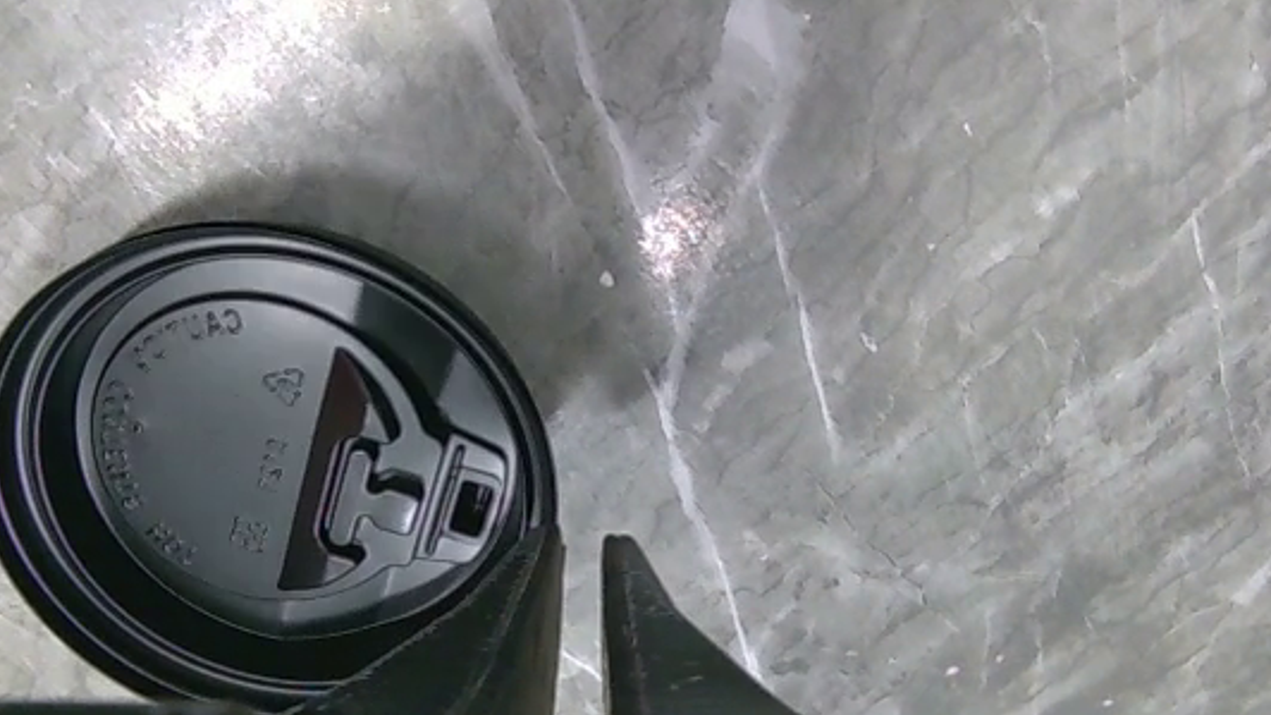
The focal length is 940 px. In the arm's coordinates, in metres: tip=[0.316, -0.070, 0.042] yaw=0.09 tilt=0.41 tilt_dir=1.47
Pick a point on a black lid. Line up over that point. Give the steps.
Black lid: pixel (256, 448)
Spot straight below the gripper: (574, 453)
Error right in the picture ≈ -0.054 m
Error up in the picture ≈ 0.010 m
Picture right, in the arm's axes = (cos(yaw), sin(yaw)) = (cos(0.09), sin(0.09)) = (0.996, 0.090)
Picture up, in the arm's axes = (-sin(yaw), cos(yaw)) = (-0.090, 0.996)
Move = error right · picture right + error up · picture up = -0.054 · (0.996, 0.090) + 0.010 · (-0.090, 0.996) = (-0.055, 0.005) m
New position = tip + move = (0.316, -0.070) + (-0.055, 0.005) = (0.261, -0.065) m
Length of the move = √((-0.055)² + 0.005²) = 0.055 m
Lined up before the move (within 0.02 m)? 0.055 ≥ 0.02, so no
